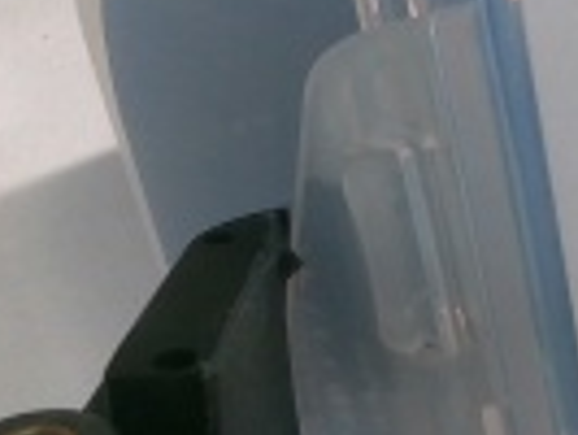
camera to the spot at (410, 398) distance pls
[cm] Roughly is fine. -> around 9 centimeters
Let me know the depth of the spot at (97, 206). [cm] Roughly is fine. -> around 17 centimeters
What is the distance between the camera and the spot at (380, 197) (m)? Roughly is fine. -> around 0.09 meters
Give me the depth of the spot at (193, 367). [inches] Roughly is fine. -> around 3 inches
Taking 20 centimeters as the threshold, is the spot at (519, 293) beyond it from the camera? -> nope
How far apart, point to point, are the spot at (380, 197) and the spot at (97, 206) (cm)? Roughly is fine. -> around 9 centimeters
